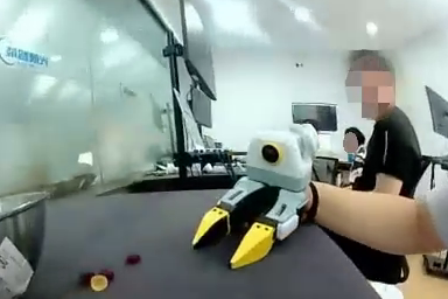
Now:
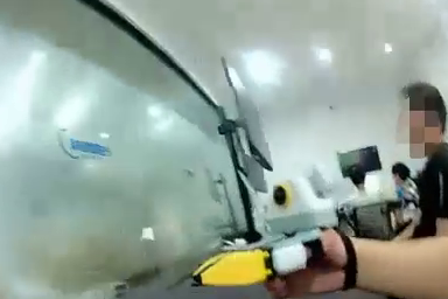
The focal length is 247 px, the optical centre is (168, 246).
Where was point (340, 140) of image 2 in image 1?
[296, 92]
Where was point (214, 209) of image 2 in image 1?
[150, 133]
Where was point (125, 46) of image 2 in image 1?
out of view
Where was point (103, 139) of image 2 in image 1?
[40, 49]
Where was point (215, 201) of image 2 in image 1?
[153, 126]
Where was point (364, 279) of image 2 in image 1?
moved
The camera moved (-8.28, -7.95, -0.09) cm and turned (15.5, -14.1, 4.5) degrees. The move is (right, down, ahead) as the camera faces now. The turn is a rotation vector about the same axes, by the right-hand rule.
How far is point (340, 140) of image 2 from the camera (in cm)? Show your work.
Same point in image 1: (296, 92)
Lens distortion: too large to triangulate
Estimated depth ≈ 271.1 cm
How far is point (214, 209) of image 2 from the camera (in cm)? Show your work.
Same point in image 1: (150, 133)
Lens distortion: too large to triangulate
Estimated depth ≈ 183.7 cm
